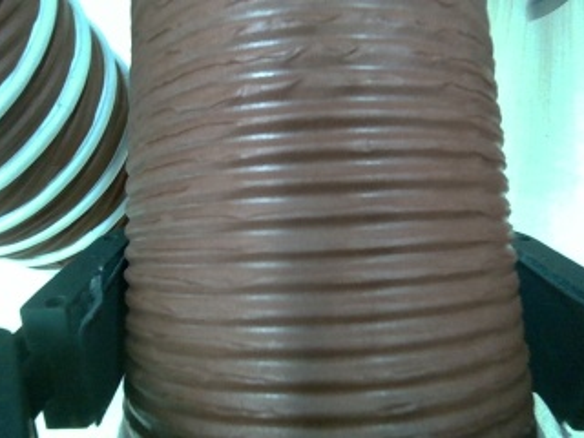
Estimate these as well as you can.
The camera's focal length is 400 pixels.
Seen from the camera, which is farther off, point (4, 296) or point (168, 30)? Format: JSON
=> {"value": "point (4, 296)"}
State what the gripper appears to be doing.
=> Grasping a brown ribbed object
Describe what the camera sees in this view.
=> A brown, ribbed, roughly cylindrical object fills the middle of the view, with black gripper fingers on either side of it. At the upper left is part of another rounded object with brown and white stripes. The background is pale and bright.
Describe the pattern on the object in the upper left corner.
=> Curved brown and white stripes
